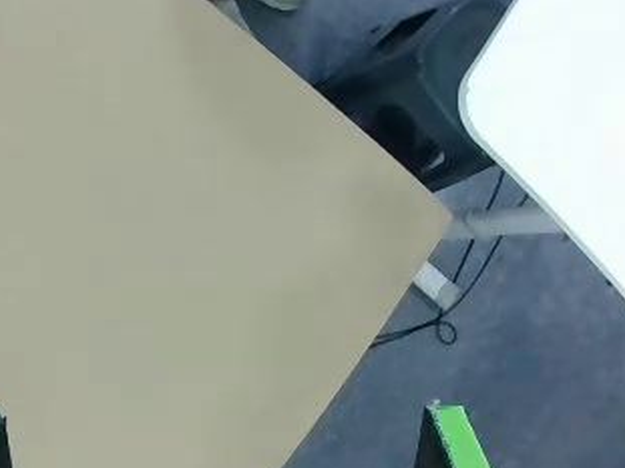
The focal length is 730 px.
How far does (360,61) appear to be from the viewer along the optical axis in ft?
4.940

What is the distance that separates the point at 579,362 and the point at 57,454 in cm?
166.0

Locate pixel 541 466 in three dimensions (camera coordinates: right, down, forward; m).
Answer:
(0.647, 0.629, 1.875)

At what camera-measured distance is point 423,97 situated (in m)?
1.275

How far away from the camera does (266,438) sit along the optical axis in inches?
25.78

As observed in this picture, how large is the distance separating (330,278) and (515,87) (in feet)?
1.005

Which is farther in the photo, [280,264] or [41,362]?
[280,264]

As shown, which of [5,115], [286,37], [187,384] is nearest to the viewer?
[5,115]

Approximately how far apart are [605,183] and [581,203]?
1.84 inches

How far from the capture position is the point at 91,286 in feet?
1.980

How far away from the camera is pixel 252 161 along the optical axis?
66.0 centimetres

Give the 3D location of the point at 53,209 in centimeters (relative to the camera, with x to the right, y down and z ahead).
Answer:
(-22.1, -2.1, 59.5)

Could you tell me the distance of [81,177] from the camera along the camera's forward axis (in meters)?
0.604

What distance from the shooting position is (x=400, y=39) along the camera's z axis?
1.442 m

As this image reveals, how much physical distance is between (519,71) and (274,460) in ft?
1.601

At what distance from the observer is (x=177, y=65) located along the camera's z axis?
0.639 m

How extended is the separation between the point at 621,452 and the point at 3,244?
1955 mm

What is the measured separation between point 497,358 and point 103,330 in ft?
4.616

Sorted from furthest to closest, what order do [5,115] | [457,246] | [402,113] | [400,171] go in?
[457,246] > [402,113] > [400,171] > [5,115]

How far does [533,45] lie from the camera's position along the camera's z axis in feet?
2.587

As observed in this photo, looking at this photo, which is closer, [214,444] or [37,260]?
[37,260]

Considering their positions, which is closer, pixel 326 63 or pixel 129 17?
pixel 129 17

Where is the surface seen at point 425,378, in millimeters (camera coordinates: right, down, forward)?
(282, 351, 1753)
